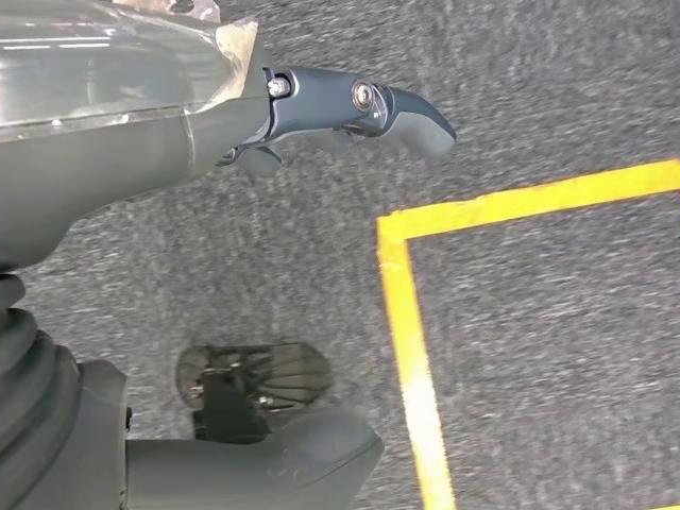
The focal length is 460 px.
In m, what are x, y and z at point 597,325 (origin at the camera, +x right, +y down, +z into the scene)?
(0.325, 0.089, 0.575)

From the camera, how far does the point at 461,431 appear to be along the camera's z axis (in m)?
0.590

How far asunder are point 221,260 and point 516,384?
0.413 meters

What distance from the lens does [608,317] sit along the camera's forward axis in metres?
0.573

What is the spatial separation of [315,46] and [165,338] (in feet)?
1.417

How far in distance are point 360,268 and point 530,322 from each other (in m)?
0.226

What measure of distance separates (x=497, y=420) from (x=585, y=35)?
498 millimetres

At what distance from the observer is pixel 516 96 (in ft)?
1.882

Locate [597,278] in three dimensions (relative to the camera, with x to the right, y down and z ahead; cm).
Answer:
(32.4, 3.0, 57.3)

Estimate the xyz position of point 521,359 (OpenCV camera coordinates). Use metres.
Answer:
(0.231, 0.133, 0.583)

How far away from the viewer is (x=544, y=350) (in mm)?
580

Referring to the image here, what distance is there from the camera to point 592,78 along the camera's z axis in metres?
0.566

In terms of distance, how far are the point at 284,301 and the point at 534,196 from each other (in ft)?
1.134

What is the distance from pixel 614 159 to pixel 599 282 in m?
0.154

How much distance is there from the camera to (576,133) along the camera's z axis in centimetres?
56.9

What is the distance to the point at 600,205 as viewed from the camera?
56.6 centimetres

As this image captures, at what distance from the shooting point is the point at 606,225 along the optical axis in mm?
569

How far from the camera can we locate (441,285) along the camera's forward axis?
58.6 cm
